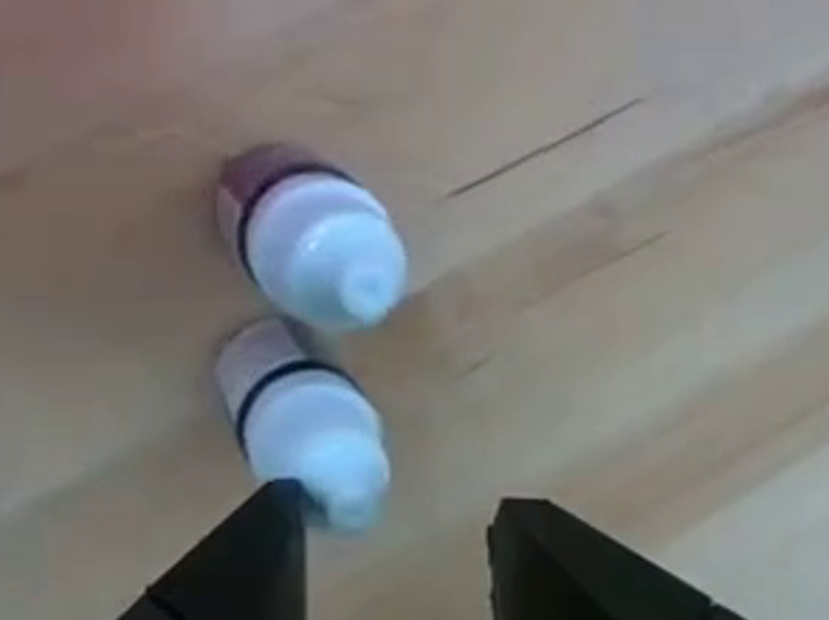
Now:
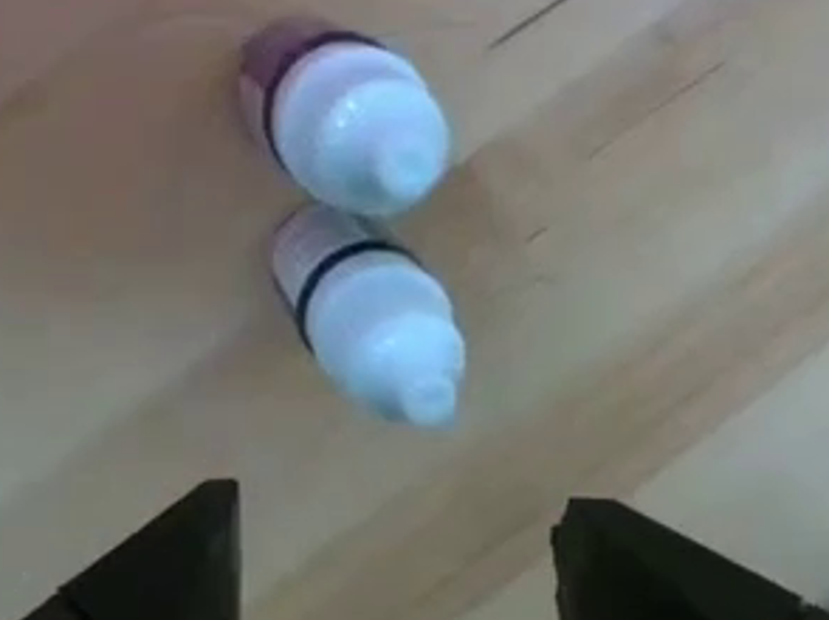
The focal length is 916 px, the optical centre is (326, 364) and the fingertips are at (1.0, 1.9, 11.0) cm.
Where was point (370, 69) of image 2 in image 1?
[341, 201]
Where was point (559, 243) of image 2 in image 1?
[492, 381]
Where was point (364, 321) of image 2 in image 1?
[300, 432]
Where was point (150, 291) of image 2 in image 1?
[100, 378]
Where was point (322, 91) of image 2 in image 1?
[296, 214]
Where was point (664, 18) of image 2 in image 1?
[603, 193]
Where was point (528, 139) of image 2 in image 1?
[476, 281]
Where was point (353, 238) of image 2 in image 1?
[296, 356]
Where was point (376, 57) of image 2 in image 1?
[348, 192]
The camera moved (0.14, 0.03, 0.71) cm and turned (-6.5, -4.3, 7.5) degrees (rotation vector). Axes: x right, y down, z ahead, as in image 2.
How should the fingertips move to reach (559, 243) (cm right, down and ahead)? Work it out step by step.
Match in image 1: (492, 381)
Lens distortion: small
With the camera's turn undone = (492, 381) rotated by (6.5, 4.3, -7.5) degrees = (559, 250)
Parallax in y = 250 - 243 = 7 px, too small to triangulate
Depth ≈ 15.4 cm
Right of the camera = (x - centre x) · depth / focal length = (559 - 326) · 15.4 / 916 = 3.9 cm
Down from the camera = (y - centre y) · depth / focal length = (243 - 364) · 15.4 / 916 = -2.0 cm
From the fingertips = (right, down, depth) - fingertips = (3.9, -2.0, 15.4) - (1.0, 1.9, 11.0) = (2.9, -3.9, 4.4) cm
Between the fingers? no
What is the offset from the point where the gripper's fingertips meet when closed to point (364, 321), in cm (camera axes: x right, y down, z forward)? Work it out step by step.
Match in image 1: (300, 432)
Lens distortion: small, but the parallax is too slight for a reliable depth
Depth ≈ 10.6 cm
Right of the camera = (x - centre x) · depth / focal length = (364 - 326) · 10.6 / 916 = 0.4 cm
Down from the camera = (y - centre y) · depth / focal length = (321 - 364) · 10.6 / 916 = -0.5 cm
From the fingertips = (right, down, depth) - fingertips = (0.4, -0.5, 10.6) - (1.0, 1.9, 11.0) = (-0.6, -2.4, -0.4) cm
Between the fingers? no
